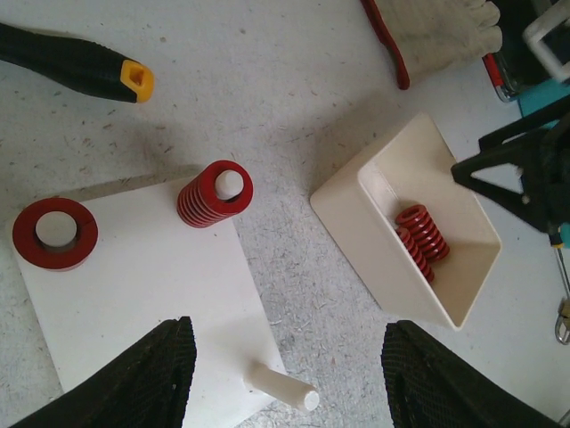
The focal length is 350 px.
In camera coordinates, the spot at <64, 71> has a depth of 19.4 cm.
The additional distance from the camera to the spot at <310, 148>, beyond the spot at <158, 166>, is 7.3 cm.
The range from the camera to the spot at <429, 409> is 6.7 cm.
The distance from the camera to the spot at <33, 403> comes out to 17.6 cm.
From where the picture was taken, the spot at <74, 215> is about 14.3 cm away.
